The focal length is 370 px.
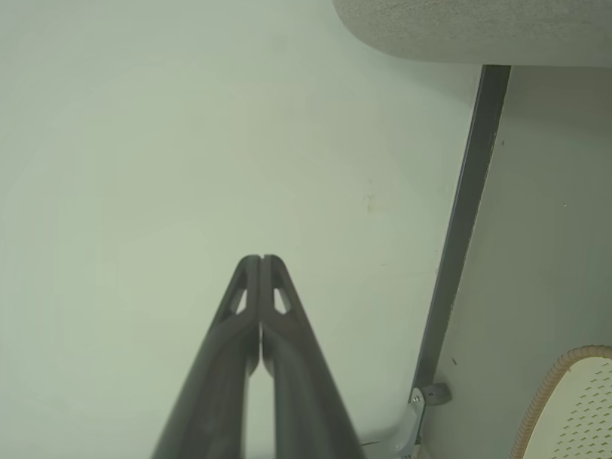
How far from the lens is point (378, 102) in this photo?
0.568 meters

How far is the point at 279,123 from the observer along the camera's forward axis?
0.548m

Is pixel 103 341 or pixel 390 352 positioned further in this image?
pixel 390 352

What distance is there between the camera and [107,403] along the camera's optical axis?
0.709m

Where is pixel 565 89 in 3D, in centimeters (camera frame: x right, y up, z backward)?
(34.0, 18.4, -51.6)

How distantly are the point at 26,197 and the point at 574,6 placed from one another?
2.025ft

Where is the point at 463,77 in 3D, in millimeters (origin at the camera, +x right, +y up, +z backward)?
(232, 226, -581)

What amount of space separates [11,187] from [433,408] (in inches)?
37.89

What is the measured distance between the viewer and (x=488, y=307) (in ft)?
2.271

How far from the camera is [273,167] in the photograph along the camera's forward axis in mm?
576

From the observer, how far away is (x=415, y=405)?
856 mm

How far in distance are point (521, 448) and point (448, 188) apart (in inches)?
15.89

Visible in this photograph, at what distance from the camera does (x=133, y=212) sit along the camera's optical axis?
55.5cm

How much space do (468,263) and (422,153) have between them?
0.825 feet

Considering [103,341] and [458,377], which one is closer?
[103,341]

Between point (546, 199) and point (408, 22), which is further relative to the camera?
point (546, 199)

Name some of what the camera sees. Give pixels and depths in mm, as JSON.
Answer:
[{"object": "seat", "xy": [548, 9], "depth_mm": 187}, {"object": "basket", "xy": [585, 423], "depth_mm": 422}]

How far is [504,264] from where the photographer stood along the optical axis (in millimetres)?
645
